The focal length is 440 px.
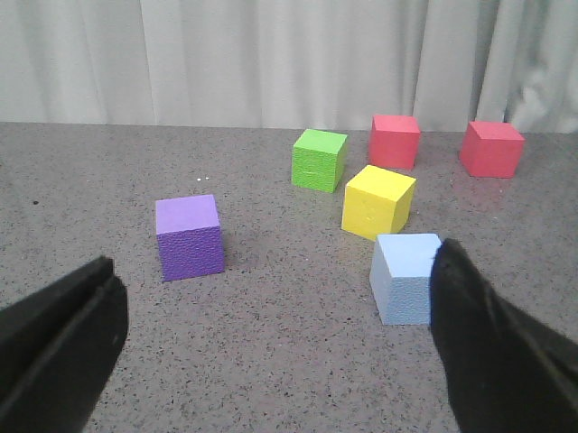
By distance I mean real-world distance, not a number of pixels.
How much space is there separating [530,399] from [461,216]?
51.5cm

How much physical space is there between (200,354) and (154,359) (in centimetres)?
3.6

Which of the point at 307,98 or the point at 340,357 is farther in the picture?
the point at 307,98

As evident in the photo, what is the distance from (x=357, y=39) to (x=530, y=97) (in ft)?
1.035

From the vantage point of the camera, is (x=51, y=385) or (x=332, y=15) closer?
(x=51, y=385)

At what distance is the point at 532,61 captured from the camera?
2.380 ft

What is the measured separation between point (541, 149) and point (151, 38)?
2.098ft

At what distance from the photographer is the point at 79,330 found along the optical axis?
3.06 inches

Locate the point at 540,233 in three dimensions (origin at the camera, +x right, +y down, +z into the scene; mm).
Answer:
(296, 43, 528)

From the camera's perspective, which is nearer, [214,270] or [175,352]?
[175,352]

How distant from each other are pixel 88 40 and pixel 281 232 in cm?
44.7

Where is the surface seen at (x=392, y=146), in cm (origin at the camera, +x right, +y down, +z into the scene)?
(14.7, -7.1, 63.3)

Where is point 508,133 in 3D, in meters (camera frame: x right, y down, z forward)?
(0.305, -0.088, 0.621)

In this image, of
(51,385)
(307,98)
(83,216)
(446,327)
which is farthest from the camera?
(307,98)

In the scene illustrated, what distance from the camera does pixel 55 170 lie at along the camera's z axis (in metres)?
0.626

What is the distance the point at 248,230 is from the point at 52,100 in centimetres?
45.9

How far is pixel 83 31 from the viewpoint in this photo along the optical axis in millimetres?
683

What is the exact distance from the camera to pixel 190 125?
2.507ft

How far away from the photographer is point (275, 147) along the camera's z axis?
702mm

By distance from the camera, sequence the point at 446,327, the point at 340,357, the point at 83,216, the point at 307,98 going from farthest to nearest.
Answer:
1. the point at 307,98
2. the point at 83,216
3. the point at 340,357
4. the point at 446,327

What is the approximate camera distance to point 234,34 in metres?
0.684

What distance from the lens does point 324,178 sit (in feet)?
1.914

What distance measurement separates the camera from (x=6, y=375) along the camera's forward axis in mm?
62
